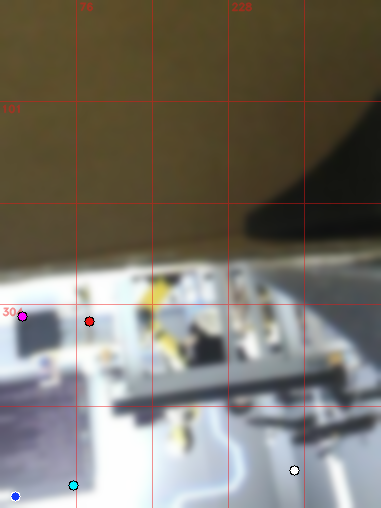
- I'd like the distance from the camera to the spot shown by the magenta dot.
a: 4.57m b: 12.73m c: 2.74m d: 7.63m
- a: 4.57m
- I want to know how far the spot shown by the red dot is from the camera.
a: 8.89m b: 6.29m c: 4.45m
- c: 4.45m
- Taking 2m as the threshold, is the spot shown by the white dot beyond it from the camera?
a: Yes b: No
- a: Yes
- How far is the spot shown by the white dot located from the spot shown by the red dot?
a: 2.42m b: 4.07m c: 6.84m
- a: 2.42m
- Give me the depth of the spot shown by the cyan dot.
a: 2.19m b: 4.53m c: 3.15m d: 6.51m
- b: 4.53m
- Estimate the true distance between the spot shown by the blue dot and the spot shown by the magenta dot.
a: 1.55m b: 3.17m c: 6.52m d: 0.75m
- a: 1.55m
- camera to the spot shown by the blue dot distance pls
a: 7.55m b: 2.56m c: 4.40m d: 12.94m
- c: 4.40m
